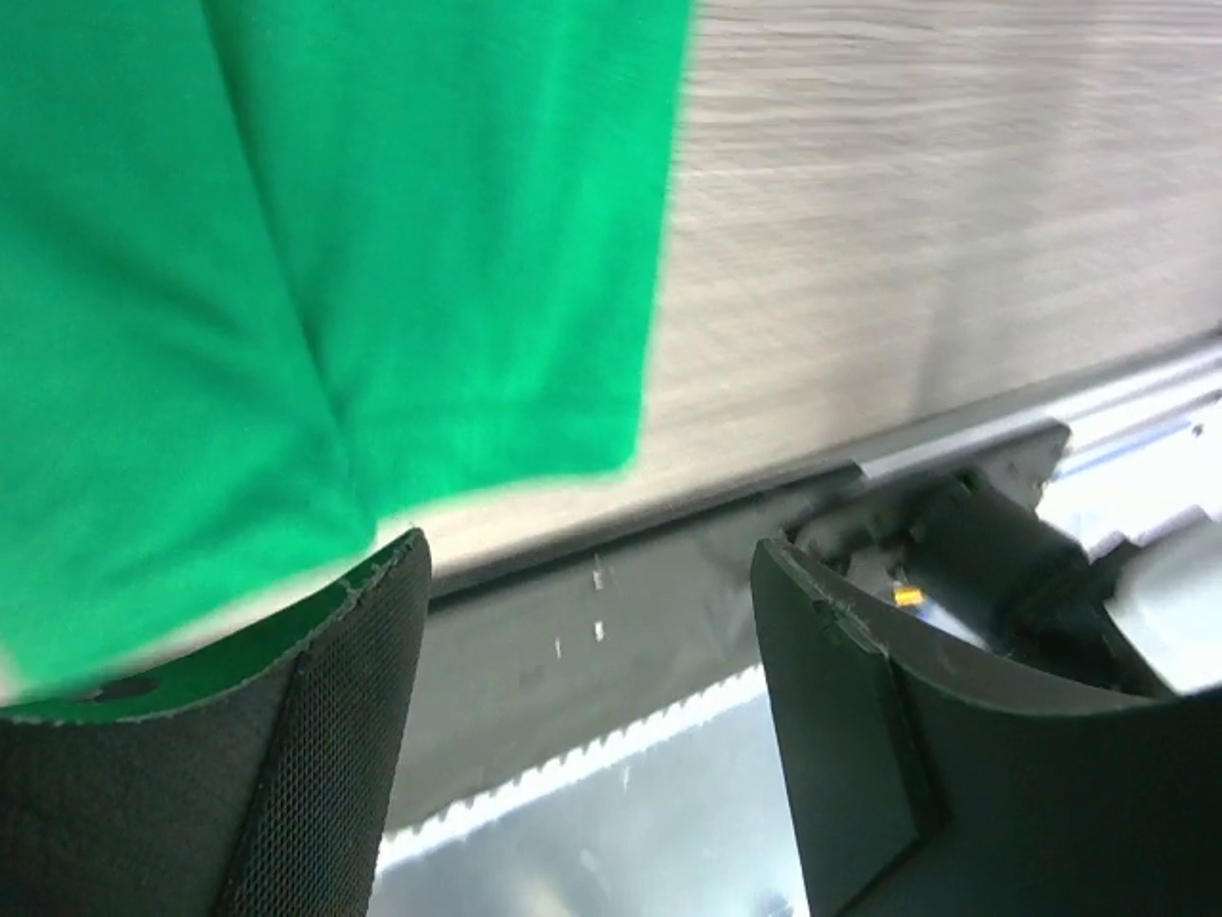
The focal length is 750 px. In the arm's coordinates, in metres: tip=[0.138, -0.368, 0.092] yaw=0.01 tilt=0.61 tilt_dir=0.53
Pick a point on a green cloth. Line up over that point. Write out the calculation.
Green cloth: at (329, 247)
Going straight down, the gripper lands at: (453, 397)
Offset right in the image ≈ -0.025 m
Offset up in the image ≈ 0.044 m
Image right, in the arm's axes = (cos(yaw), sin(yaw)) = (cos(0.01), sin(0.01)) = (1.000, 0.010)
Image up, in the arm's axes = (-sin(yaw), cos(yaw)) = (-0.010, 1.000)
Move = offset right * image right + offset up * image up = -0.025 * (1.000, 0.010) + 0.044 * (-0.010, 1.000) = (-0.025, 0.044) m
New position = tip + move = (0.138, -0.368) + (-0.025, 0.044) = (0.113, -0.324) m
Distance to move = sqrt((-0.025)^2 + 0.044^2) = 0.051 m
Lined up to begin with (within 0.02 m)? 0.051 >= 0.02, so no
